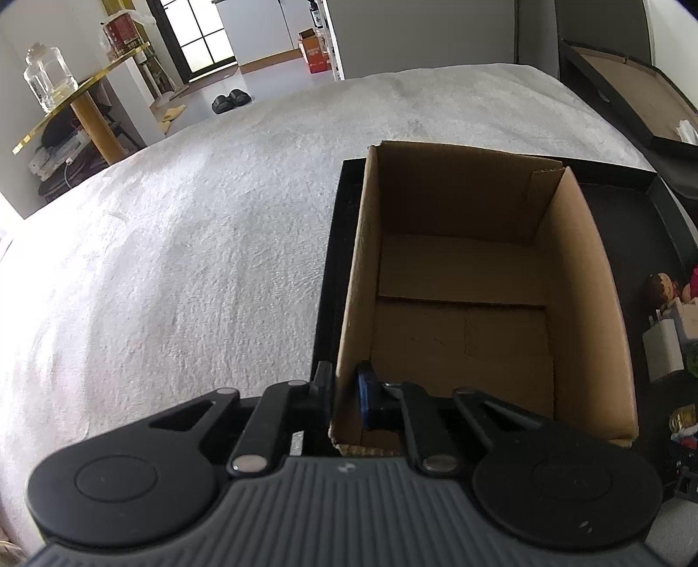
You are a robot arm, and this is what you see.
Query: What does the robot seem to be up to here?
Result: It seems to be lining up its fingers with a wall of the brown box, perhaps to grip or move it.
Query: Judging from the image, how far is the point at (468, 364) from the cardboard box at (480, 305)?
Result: approx 4.3 cm
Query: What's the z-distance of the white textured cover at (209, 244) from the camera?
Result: Maybe 31.1 cm.
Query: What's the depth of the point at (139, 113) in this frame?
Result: The depth is 116.6 cm.
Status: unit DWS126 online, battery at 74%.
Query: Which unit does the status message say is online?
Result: DWS126
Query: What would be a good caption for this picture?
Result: A black gripper reaches toward an open, empty cardboard box on a table with a pale cover.
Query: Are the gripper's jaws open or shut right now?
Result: Slightly open
